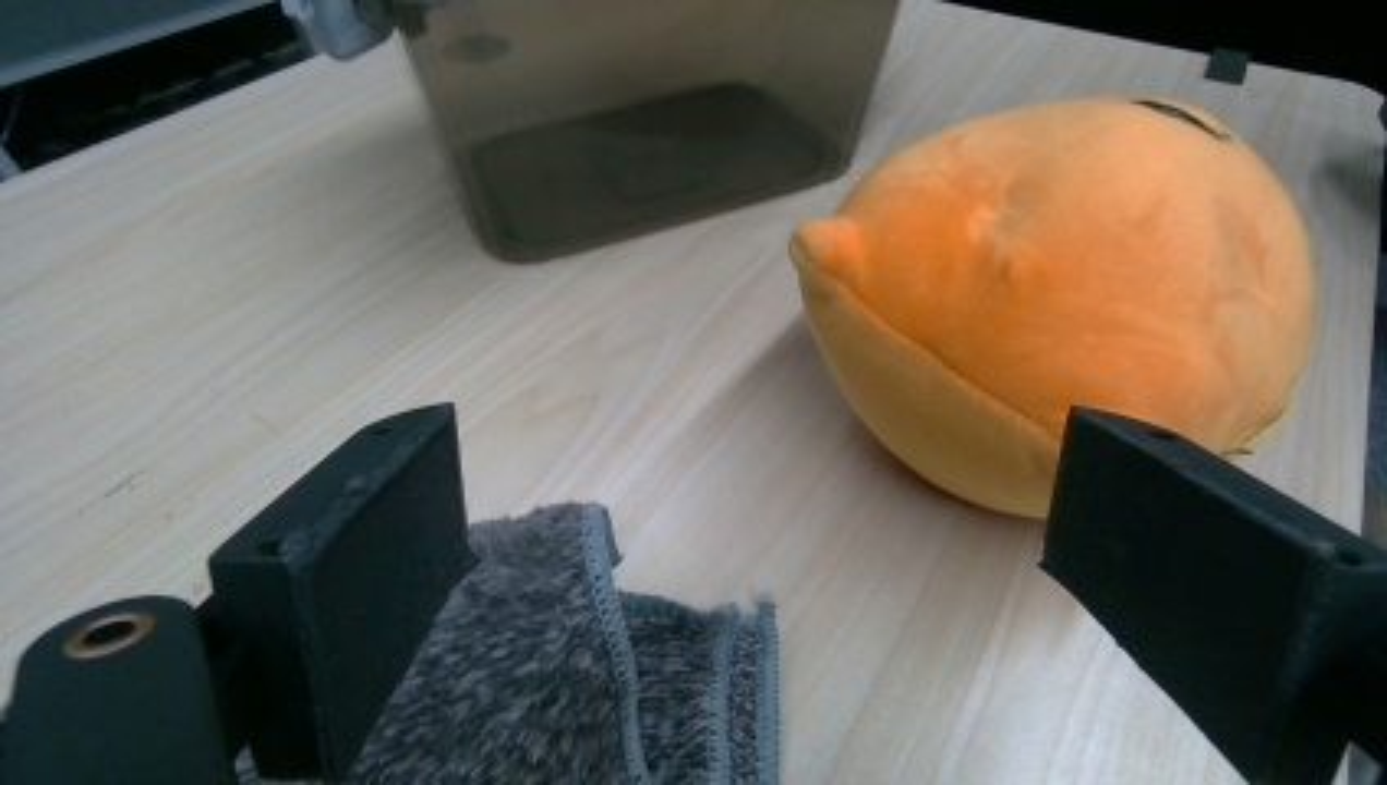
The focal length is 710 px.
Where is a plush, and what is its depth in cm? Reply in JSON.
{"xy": [1058, 266], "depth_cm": 16.5}
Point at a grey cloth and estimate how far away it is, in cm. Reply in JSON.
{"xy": [580, 681], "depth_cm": 14.0}
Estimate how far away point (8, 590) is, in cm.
21.4
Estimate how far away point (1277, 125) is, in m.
0.39
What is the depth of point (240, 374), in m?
0.28
